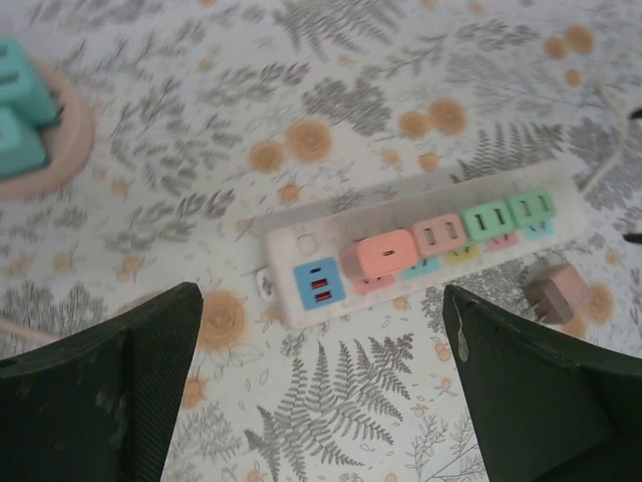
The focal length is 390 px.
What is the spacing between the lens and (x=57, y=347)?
86mm

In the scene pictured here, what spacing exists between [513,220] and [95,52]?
14.29 inches

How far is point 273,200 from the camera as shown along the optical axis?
1.098ft

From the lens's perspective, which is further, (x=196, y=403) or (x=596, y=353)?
(x=196, y=403)

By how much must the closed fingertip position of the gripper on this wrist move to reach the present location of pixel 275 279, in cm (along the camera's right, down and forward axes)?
(-3.2, 0.9, 14.5)

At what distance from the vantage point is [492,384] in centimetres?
10.4

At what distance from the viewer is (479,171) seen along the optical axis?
0.39m

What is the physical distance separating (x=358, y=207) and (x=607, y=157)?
0.986 ft

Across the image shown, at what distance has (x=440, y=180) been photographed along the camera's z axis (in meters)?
0.38

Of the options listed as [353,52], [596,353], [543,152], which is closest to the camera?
[596,353]

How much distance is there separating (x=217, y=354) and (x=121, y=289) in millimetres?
87

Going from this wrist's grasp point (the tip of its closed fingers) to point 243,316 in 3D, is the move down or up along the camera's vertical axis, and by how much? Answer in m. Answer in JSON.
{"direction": "down", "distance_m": 0.041}

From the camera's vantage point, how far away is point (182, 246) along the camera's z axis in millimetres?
311

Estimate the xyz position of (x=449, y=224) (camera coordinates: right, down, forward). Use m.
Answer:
(0.096, -0.013, 0.285)

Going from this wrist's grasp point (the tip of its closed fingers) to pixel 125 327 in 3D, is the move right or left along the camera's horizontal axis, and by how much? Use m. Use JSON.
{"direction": "left", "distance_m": 0.049}

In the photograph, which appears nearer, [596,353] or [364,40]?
[596,353]

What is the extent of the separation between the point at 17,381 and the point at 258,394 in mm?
260

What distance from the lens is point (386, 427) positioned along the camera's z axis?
0.32 meters

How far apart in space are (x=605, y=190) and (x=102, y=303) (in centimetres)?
49.8

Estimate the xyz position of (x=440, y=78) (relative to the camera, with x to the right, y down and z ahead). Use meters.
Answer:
(0.126, -0.166, 0.399)

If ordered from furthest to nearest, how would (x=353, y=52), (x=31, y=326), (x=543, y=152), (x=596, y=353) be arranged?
(x=543, y=152) > (x=353, y=52) > (x=31, y=326) > (x=596, y=353)

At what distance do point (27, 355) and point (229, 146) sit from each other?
0.903ft

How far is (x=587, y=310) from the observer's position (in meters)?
0.39

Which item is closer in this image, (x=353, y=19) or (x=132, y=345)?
(x=132, y=345)

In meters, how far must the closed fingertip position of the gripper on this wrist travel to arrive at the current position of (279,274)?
0.15

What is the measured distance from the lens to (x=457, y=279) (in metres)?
0.36

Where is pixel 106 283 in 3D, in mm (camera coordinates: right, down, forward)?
(-158, 31, 294)
